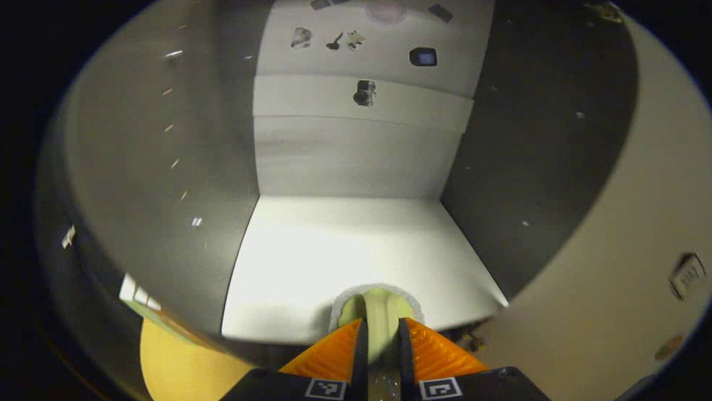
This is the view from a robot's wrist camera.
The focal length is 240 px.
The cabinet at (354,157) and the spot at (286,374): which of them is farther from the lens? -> cabinet at (354,157)
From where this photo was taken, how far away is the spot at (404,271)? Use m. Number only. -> 0.301
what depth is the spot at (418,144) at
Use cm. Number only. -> 40.1
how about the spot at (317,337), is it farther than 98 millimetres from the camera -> Yes
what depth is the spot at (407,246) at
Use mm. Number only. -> 350
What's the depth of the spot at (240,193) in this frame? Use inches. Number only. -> 12.3
